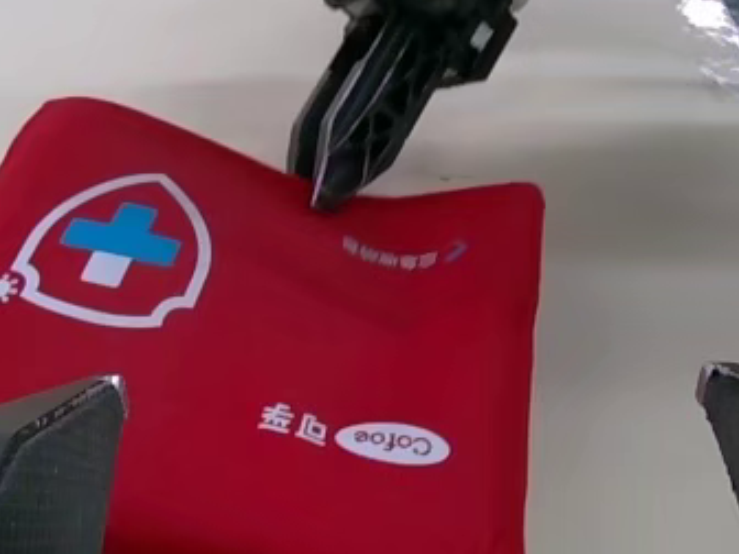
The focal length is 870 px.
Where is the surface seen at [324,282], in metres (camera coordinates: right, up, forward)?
(-0.014, -0.002, 0.264)

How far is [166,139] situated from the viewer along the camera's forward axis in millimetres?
279

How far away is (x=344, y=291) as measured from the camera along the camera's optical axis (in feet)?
0.866

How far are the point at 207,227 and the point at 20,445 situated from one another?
0.628 feet

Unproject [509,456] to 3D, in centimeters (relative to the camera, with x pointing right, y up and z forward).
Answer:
(3.7, -4.8, 22.7)

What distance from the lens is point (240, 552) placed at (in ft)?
0.648

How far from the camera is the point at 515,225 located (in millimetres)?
284

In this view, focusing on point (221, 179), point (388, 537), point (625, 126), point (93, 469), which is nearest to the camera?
point (93, 469)

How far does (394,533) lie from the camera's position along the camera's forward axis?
0.671 ft

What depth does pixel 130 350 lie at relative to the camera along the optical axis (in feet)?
0.745

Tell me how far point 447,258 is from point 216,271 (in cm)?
7.5

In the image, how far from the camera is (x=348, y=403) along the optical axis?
23.1 centimetres

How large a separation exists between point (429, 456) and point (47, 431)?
15.4 cm

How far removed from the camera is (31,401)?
89 millimetres

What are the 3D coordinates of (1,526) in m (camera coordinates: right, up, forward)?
(-0.030, -0.020, 0.067)

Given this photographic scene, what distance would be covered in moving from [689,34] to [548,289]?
0.638ft

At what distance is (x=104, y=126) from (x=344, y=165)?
0.079m

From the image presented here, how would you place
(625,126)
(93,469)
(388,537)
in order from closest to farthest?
(93,469), (388,537), (625,126)

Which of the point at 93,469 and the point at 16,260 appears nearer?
the point at 93,469

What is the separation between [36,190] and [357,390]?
114 mm

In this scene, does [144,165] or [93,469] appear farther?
[144,165]

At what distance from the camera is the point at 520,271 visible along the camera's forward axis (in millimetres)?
272
